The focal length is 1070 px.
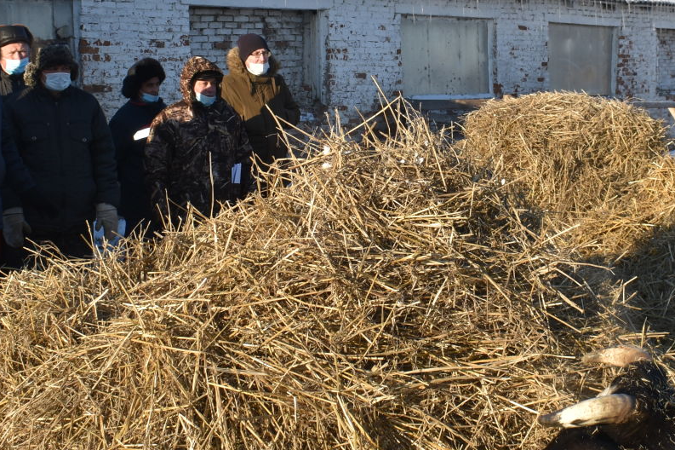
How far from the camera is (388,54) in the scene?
13.8 meters

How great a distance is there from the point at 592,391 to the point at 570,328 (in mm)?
292

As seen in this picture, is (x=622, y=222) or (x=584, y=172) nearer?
(x=622, y=222)

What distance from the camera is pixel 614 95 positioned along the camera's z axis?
17375 mm

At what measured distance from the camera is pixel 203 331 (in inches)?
126

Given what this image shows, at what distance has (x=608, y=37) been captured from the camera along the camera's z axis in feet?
58.3

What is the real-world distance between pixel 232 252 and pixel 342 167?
18.0 inches

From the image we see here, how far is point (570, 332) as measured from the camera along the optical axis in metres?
3.48

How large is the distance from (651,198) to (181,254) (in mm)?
3842

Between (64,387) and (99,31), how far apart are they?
7.67 meters

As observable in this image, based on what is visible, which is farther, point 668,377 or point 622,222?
point 622,222

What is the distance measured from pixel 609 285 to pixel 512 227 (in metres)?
0.49

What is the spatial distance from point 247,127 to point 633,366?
436 cm

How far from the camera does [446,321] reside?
3.25 meters

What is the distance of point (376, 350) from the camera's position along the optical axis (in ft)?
10.5

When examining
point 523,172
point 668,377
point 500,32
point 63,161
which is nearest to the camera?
point 668,377

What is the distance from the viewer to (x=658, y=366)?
9.78 ft

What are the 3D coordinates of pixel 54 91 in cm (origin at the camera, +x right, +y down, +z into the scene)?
(-163, -77, 619)

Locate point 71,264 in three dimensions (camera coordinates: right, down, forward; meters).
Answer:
(-0.99, 0.14, 4.02)

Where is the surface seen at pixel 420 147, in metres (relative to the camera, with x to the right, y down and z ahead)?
(0.29, -0.27, 3.64)

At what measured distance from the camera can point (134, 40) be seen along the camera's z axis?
10761 millimetres

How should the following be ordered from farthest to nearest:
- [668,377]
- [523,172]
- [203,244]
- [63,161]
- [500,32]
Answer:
1. [500,32]
2. [523,172]
3. [63,161]
4. [203,244]
5. [668,377]
